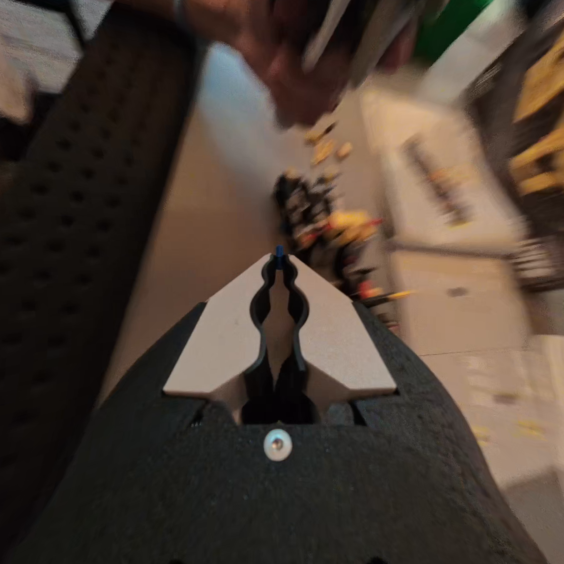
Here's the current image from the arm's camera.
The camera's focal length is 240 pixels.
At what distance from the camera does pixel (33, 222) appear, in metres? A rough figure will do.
0.17

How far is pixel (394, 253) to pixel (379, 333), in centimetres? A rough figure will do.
24

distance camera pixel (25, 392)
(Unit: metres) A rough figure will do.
0.15

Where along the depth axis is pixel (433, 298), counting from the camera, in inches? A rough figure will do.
11

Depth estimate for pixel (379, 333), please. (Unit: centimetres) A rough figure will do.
8

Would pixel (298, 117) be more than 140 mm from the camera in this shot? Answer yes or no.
Yes.

